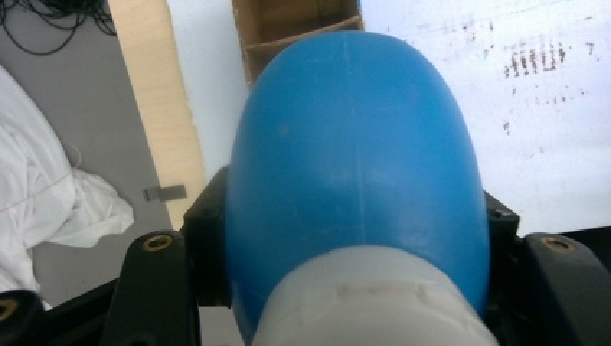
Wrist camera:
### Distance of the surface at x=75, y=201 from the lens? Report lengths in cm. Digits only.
115.2

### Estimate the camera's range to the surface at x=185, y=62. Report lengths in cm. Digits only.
42.3

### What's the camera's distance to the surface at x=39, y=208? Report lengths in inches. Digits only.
45.5

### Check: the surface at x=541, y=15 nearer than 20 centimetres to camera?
nope

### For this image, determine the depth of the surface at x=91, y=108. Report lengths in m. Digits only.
1.120

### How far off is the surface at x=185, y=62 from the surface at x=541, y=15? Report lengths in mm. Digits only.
454

